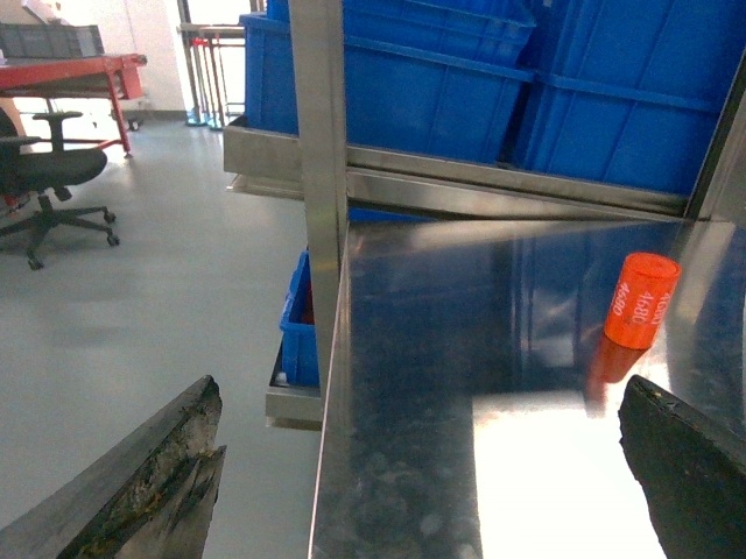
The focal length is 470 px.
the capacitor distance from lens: 430 millimetres
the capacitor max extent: 94 millimetres
